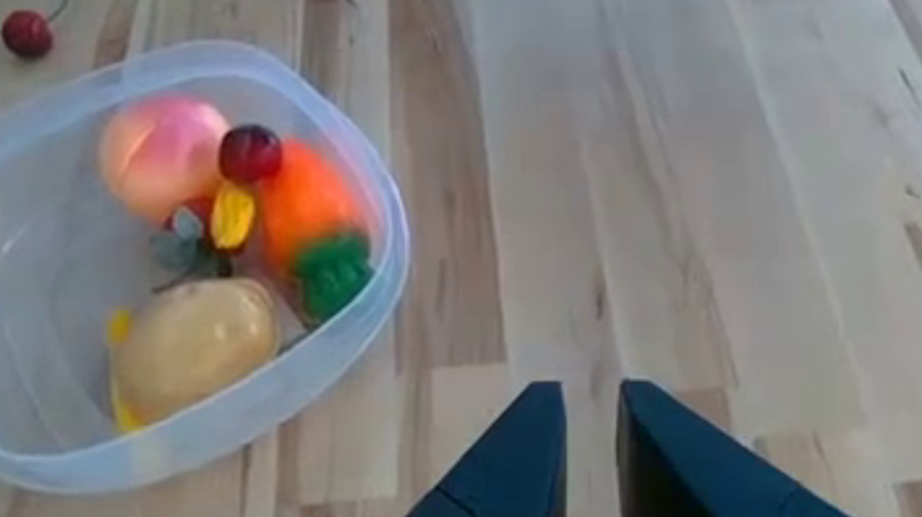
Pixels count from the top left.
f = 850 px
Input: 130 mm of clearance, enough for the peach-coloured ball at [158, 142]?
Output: yes
